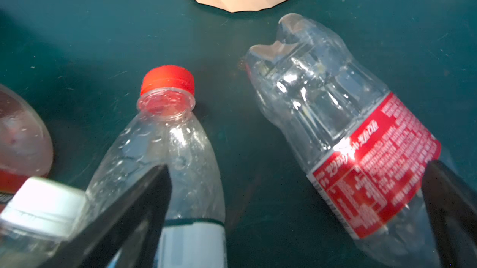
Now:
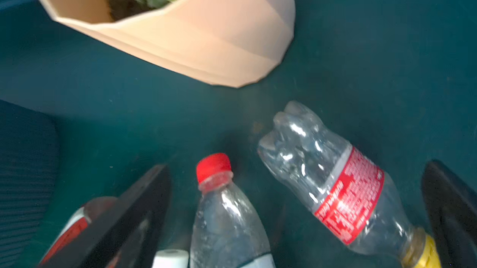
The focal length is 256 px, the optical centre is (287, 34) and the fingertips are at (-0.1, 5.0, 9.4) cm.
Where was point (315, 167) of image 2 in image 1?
[331, 98]
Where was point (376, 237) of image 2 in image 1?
[414, 239]
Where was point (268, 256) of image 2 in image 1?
[219, 229]
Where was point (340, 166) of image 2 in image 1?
[373, 104]
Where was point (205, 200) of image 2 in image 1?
[140, 118]
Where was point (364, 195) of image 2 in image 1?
[412, 152]
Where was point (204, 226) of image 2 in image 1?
[123, 146]
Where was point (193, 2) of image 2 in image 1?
out of view
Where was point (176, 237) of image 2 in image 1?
[84, 177]
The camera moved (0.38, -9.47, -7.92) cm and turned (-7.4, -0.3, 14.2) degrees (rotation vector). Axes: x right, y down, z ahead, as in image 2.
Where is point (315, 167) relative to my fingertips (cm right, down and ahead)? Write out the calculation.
In image 1: (331, 98)
Lens distortion: small
With the camera's turn undone = (331, 98) rotated by (7.4, 0.3, -14.2) degrees = (342, 52)
Parallax in y = 52 - 167 = -115 px
Pixels from centre = 52 - 34 = 18 px
Depth = (focal length * move down - pixels from centre * move ahead) / parallax = (256 * (-9.47) - 18 * (-7.92)) / (-115) = (-2424.32 - (-142.56)) / (-115) = -2281.76 / (-115) = 19.8 cm
Right of the camera ~ 2.2 cm
Down from the camera ~ 9.7 cm
From the fingertips = (right, down, depth) - fingertips = (2.2, 9.7, 19.8) - (-0.1, 5.0, 9.4) = (2.3, 4.7, 10.4) cm
Is that point where the fingertips would close? no
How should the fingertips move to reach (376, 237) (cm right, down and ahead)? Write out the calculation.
In image 1: (414, 239)
Lens distortion: small
With the camera's turn undone = (414, 239) rotated by (7.4, 0.3, -14.2) degrees = (445, 157)
Parallax in y = 157 - 237 = -80 px
Pixels from centre = 157 - 34 = 123 px
Depth = (focal length * move down - pixels from centre * move ahead) / parallax = (256 * (-9.47) - 123 * (-7.92)) / (-80) = (-2424.32 - (-974.16)) / (-80) = -1450.16 / (-80) = 18.1 cm
Right of the camera ~ 6.3 cm
Down from the camera ~ 13.6 cm
From the fingertips = (right, down, depth) - fingertips = (6.3, 13.6, 18.1) - (-0.1, 5.0, 9.4) = (6.4, 8.6, 8.7) cm
Is that point where the fingertips would close? no
